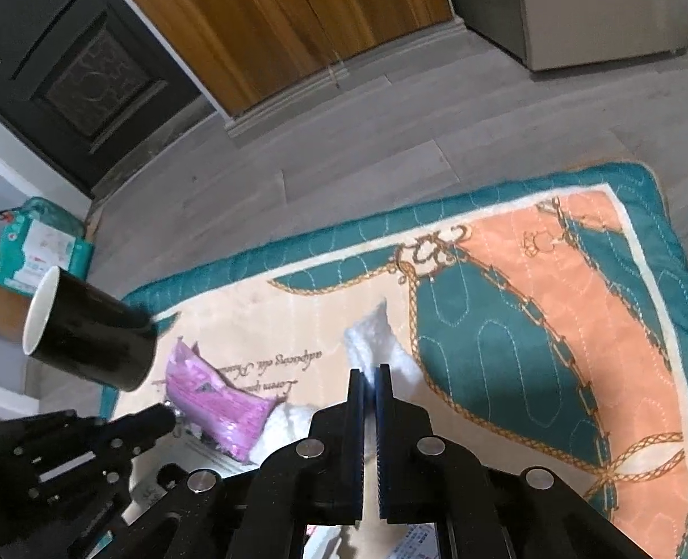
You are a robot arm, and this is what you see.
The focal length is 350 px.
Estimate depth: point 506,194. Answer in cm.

I'd estimate 20.0 centimetres.

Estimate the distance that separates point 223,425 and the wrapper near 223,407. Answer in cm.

About 1.5 centimetres.

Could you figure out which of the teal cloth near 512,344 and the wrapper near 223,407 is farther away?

Farther: the wrapper

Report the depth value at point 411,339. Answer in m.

Close to 0.193 metres.

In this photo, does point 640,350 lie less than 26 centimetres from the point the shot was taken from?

Yes.

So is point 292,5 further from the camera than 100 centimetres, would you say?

No.

